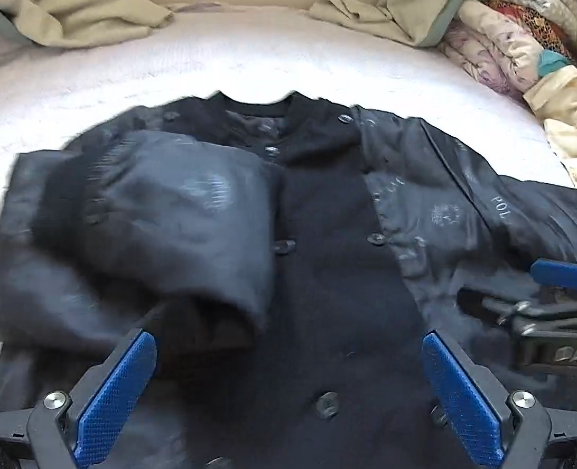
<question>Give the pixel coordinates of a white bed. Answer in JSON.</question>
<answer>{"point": [244, 61]}</answer>
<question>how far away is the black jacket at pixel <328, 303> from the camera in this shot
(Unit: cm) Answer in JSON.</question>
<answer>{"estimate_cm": 22.7}</answer>
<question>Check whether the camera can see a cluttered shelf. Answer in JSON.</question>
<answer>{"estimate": false}</answer>
